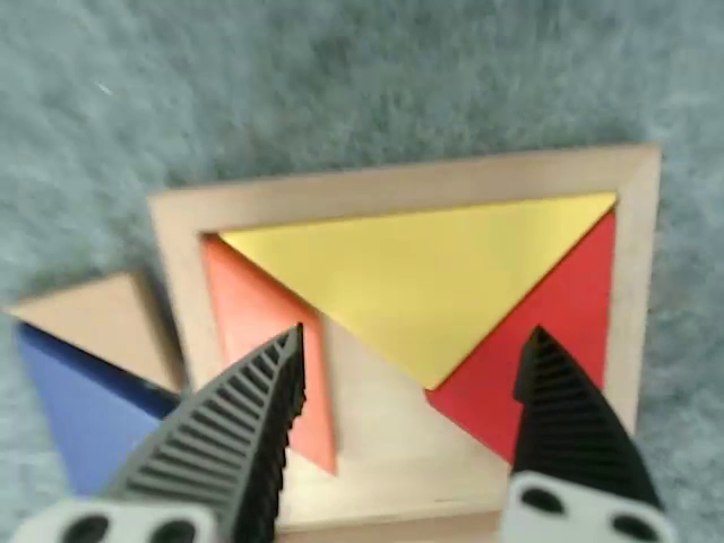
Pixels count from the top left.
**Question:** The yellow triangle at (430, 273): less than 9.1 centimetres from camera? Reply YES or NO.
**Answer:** NO.

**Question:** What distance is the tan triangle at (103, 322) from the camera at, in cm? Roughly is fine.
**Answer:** It's about 13 centimetres away.

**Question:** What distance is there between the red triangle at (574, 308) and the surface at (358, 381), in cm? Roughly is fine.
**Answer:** 6 centimetres or so.

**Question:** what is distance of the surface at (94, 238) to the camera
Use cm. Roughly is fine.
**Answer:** Looks like 13 centimetres.

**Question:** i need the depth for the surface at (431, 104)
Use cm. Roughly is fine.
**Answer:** I'd estimate 12 centimetres.

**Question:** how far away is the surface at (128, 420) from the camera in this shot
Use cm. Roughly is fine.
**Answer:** It's about 14 centimetres away.

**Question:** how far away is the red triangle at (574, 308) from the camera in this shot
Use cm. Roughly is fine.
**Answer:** That's 14 centimetres.

